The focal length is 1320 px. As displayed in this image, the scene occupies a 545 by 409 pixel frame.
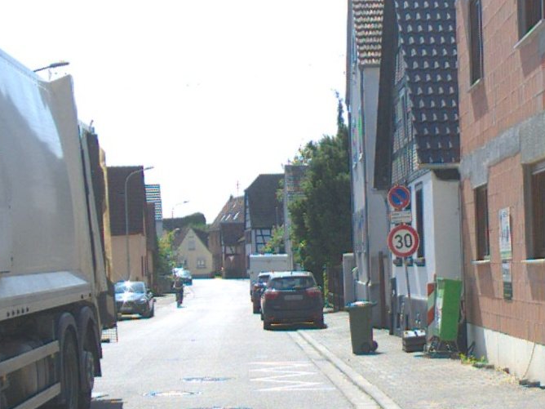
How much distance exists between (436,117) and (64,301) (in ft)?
41.8

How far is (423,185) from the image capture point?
25446 millimetres

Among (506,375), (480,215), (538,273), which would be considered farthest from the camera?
(480,215)

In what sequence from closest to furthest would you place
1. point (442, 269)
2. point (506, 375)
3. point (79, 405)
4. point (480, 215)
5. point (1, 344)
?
point (1, 344) → point (79, 405) → point (506, 375) → point (480, 215) → point (442, 269)

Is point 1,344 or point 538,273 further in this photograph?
point 538,273

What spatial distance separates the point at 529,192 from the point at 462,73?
20.3 ft

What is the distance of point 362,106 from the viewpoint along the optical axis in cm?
3573

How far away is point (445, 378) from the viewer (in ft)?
59.6

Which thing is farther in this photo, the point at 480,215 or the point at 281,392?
the point at 480,215

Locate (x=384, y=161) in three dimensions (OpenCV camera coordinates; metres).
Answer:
(2.65, -0.97, 30.99)

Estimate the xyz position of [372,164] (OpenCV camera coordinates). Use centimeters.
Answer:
(270, -103, 3541)

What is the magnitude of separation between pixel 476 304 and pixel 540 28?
24.1 ft

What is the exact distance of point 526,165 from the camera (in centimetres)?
1746

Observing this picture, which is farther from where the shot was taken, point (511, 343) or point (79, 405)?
point (511, 343)

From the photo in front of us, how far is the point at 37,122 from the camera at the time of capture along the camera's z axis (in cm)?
1299

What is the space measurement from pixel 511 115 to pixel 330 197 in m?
33.8

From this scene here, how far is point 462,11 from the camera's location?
23086 mm

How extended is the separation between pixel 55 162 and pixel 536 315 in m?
6.73

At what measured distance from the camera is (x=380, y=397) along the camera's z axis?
16.2 m

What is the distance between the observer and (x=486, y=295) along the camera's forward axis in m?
21.2

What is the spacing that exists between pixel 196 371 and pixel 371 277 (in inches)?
558

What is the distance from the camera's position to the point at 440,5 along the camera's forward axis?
26786mm

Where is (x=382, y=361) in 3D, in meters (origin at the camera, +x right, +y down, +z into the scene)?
(1.90, 2.60, 22.73)
